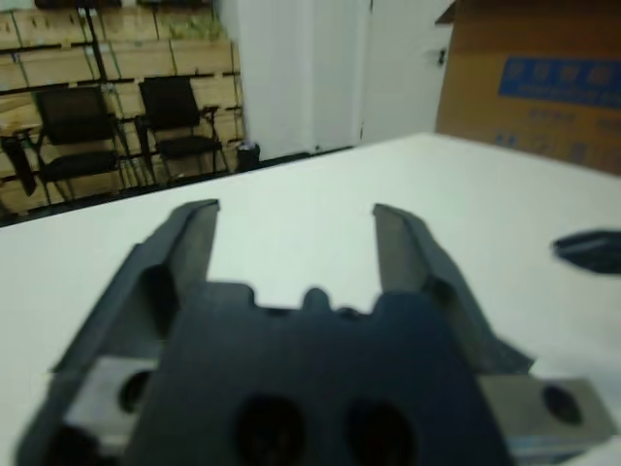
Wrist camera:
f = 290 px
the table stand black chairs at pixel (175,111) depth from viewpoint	2.39 metres.
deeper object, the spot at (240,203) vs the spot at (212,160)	The spot at (212,160).
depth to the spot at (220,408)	0.04 metres.
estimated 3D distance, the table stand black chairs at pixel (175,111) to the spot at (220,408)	2.77 metres.
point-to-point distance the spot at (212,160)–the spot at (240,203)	2.35 metres.
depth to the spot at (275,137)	3.03 metres.
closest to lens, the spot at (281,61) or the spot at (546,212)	The spot at (546,212).
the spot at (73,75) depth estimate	2.23 metres.
